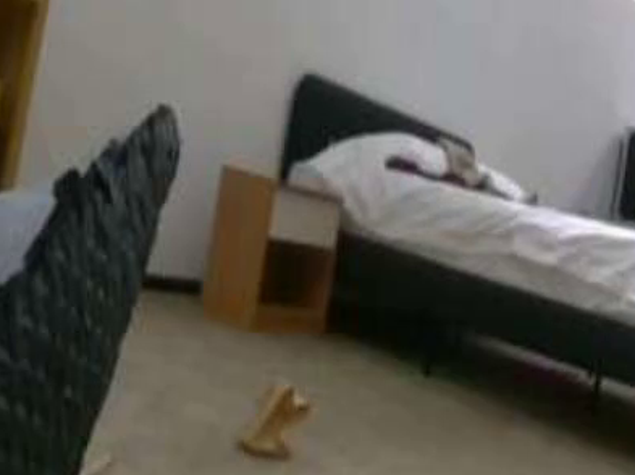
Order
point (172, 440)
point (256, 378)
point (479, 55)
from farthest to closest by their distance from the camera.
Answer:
point (479, 55) > point (256, 378) > point (172, 440)

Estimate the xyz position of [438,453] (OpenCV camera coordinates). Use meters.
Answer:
(0.323, 0.417, 2.074)

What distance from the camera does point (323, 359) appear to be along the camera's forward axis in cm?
283.7

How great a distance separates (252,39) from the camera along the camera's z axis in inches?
136.74

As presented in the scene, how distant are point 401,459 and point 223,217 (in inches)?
55.02

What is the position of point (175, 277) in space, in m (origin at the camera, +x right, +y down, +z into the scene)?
(-0.553, 0.109, 3.328)

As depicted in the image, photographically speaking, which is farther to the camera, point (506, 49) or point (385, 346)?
point (506, 49)

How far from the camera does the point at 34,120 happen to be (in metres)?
2.876

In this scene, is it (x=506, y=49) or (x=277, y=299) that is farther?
(x=506, y=49)

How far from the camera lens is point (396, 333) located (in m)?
3.454

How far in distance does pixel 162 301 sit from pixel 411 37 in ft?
5.865

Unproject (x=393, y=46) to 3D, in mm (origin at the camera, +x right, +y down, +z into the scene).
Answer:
(409, -762, 4105)

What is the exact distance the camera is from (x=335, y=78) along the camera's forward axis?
151.20 inches

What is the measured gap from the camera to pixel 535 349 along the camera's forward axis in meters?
2.684

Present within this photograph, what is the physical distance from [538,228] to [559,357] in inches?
13.66

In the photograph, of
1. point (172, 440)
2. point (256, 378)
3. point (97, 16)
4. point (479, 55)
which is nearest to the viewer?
point (172, 440)

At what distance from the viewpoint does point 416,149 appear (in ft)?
11.756

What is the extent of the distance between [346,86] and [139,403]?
7.314ft

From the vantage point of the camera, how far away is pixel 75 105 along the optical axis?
116.99 inches

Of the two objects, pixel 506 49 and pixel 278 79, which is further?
pixel 506 49

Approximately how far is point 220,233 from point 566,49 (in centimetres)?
320.7

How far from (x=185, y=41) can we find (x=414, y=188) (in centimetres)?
102.4

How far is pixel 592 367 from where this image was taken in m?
2.528
